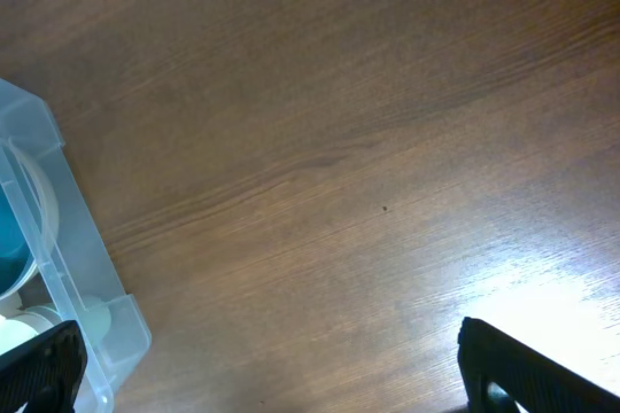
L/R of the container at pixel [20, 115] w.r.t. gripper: left
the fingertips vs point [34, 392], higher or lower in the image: higher
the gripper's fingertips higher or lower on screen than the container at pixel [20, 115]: lower
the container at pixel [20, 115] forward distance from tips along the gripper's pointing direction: 341 mm
